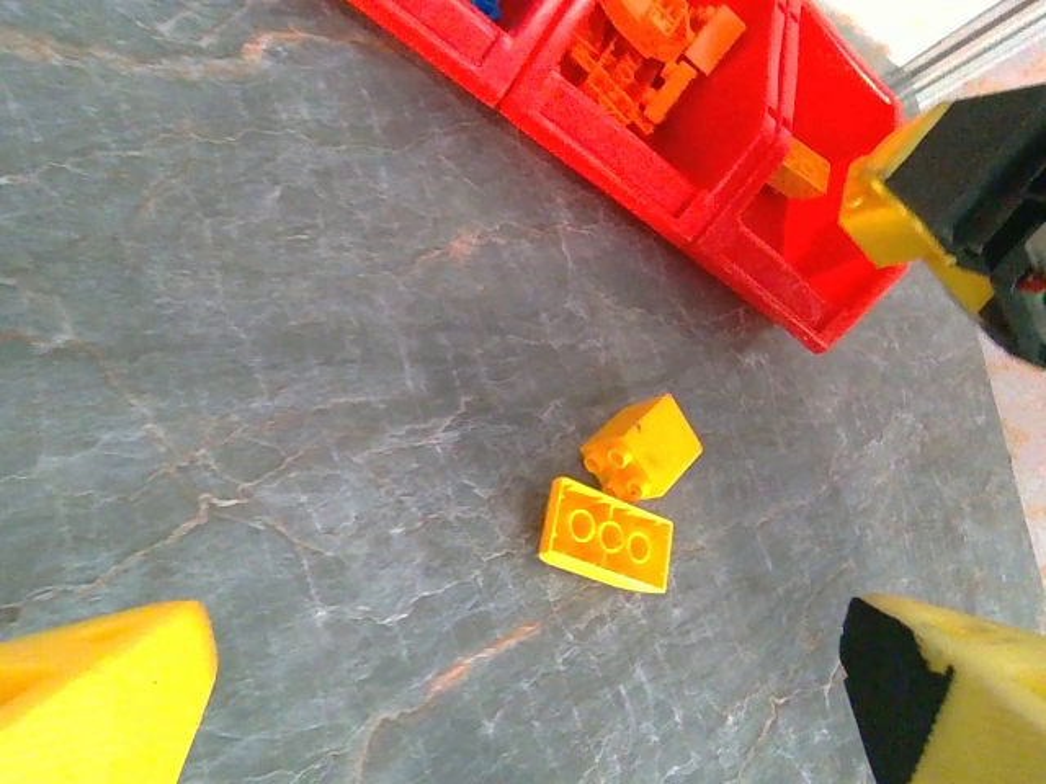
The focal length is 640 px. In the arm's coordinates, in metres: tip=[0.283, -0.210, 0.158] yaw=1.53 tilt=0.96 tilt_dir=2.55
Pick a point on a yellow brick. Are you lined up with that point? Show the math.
Yellow brick: pixel (641, 453)
Where the gripper would land if it went straight down: (262, 619)
Error right in the image ≈ 0.141 m
Error up in the image ≈ 0.067 m
Image right, in the arm's axes = (cos(yaw), sin(yaw)) = (cos(1.53), sin(1.53)) = (0.041, 0.999)
Image up, in the arm's axes = (-sin(yaw), cos(yaw)) = (-0.999, 0.041)
Move = error right × image right + error up × image up = 0.141 × (0.041, 0.999) + 0.067 × (-0.999, 0.041) = (-0.061, 0.144) m
Goal = tip + move = (0.283, -0.210) + (-0.061, 0.144) = (0.222, -0.066) m
Length of the move = √((-0.061)² + 0.144²) = 0.156 m
Lined up (within 0.02 m)? 0.156 ≥ 0.02, so no
